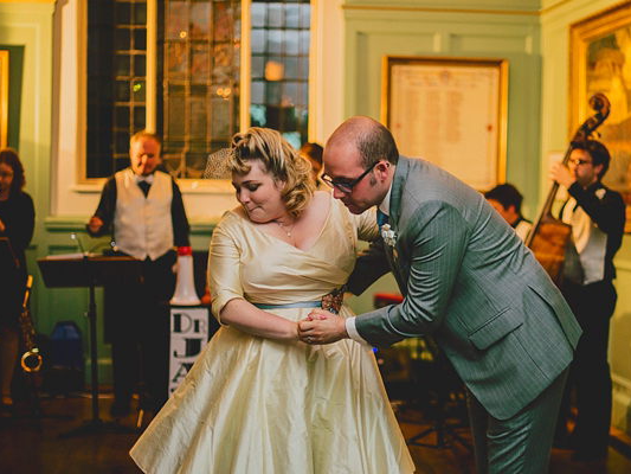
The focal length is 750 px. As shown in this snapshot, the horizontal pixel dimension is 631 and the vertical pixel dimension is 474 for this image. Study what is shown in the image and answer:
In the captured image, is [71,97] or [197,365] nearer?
[197,365]

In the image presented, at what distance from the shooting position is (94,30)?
5923 mm

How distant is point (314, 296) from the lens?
2411 millimetres

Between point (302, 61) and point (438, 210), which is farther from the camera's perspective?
point (302, 61)

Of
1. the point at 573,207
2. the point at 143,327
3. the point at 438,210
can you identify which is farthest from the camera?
the point at 143,327

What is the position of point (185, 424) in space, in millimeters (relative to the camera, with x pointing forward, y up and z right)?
(2395, -599, -415)

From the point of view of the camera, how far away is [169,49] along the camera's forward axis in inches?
236

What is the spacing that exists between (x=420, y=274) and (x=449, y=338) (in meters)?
0.28

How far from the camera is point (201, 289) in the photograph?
553 centimetres

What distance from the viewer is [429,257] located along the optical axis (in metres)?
2.03

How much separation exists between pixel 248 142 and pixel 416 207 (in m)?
0.59

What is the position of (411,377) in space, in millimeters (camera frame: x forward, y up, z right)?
(5192, -976, 667)

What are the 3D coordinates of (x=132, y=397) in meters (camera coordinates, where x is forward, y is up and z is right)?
(5.27, -1.13, -1.29)

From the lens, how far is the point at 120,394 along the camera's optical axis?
4.96m

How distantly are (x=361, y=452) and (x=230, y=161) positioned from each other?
3.17ft

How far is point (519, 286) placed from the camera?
83.8 inches

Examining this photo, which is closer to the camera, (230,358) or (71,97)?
(230,358)

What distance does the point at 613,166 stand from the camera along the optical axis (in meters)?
4.65

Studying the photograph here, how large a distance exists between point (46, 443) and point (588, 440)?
308cm

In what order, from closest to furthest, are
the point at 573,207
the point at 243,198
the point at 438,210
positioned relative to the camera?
the point at 438,210
the point at 243,198
the point at 573,207

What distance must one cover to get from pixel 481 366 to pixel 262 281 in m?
0.72

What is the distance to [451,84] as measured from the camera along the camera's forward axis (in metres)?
5.73

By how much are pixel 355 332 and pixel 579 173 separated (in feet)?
7.70
